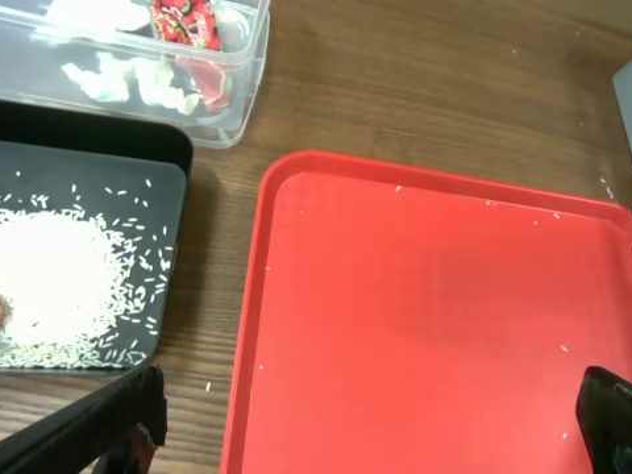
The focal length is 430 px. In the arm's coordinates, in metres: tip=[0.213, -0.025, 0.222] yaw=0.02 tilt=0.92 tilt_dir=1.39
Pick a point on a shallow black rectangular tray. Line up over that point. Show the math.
Shallow black rectangular tray: pixel (94, 152)
Spot straight below the gripper: (286, 421)
Offset right in the picture ≈ -0.170 m
Offset up in the picture ≈ 0.195 m
Picture right, in the arm's axes = (cos(yaw), sin(yaw)) = (cos(0.02), sin(0.02)) = (1.000, 0.020)
Picture up, in the arm's axes = (-sin(yaw), cos(yaw)) = (-0.020, 1.000)
Move = offset right × picture right + offset up × picture up = -0.170 × (1.000, 0.020) + 0.195 × (-0.020, 1.000) = (-0.174, 0.192) m
Goal = tip + move = (0.213, -0.025) + (-0.174, 0.192) = (0.039, 0.167) m
Length of the move = √((-0.174)² + 0.192²) = 0.259 m
Already lined up (within 0.02 m)? 0.259 ≥ 0.02, so no
